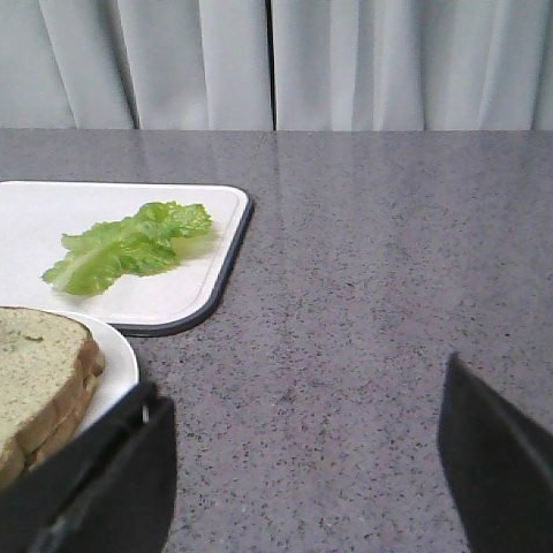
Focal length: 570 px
What's the lateral misalignment of the bread at pixel x=10, y=396 relative to the jaws? Measure in centimetres.

16.3 cm to the left.

whats the distance to the lettuce at pixel x=133, y=244 from the gripper fingers
Measure in centimetres.

40.9 cm.

how far do the fingers have to go forward to get to the bread at pixel x=10, y=396
Measure in centimetres.

17.6 cm.

